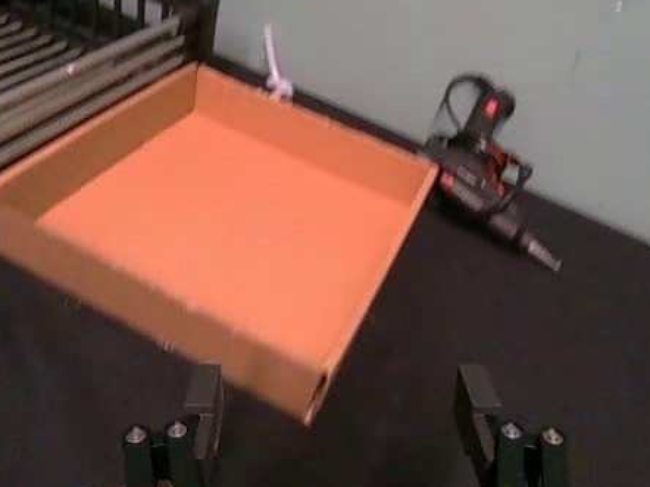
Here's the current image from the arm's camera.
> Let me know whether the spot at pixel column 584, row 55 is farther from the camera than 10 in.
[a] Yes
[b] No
a
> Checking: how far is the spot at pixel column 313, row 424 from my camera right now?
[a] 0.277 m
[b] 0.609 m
a
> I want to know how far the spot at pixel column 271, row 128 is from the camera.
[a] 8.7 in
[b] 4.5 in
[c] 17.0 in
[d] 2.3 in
c
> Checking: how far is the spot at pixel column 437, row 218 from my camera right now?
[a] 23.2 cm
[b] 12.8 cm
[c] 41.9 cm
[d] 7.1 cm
c
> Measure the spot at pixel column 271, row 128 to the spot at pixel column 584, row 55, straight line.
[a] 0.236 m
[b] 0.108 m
a
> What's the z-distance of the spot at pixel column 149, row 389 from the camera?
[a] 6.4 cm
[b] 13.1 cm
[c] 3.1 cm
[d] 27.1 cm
d
